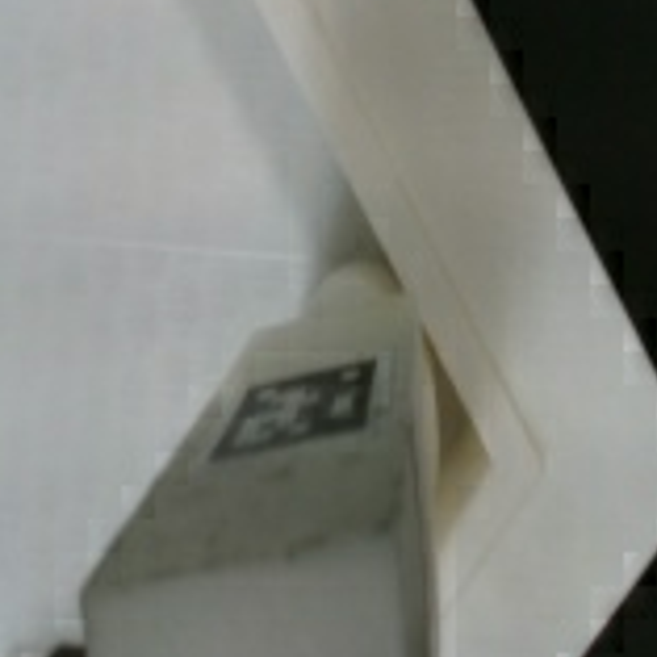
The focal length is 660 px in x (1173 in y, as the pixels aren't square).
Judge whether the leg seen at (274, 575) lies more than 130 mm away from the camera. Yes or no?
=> no
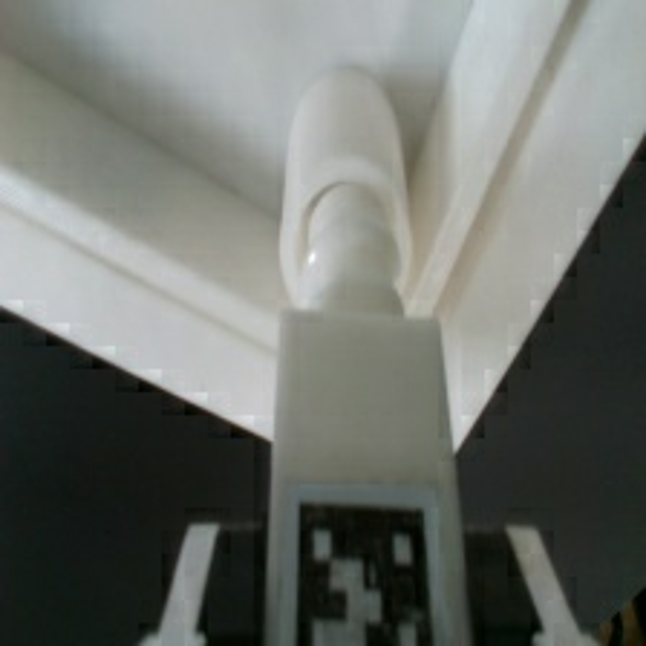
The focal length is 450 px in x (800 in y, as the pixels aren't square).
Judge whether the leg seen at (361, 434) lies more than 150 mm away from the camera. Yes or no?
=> no
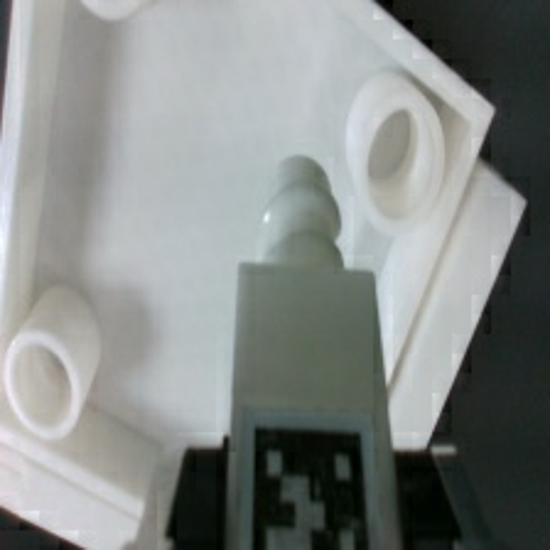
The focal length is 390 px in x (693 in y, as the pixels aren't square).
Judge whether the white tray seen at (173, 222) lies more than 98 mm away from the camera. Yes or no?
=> yes
